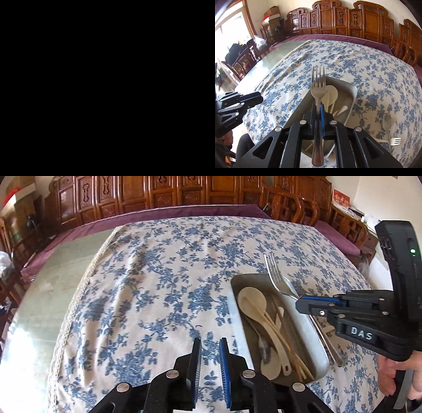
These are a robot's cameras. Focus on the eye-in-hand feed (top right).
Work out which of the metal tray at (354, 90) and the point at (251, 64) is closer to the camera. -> metal tray at (354, 90)
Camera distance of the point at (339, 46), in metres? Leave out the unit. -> 0.477
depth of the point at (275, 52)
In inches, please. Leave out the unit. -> 25.4
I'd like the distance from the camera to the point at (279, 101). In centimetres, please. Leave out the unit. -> 27.9
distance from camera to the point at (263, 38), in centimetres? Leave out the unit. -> 127.5
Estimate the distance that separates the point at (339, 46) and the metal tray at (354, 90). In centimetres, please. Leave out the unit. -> 39.6
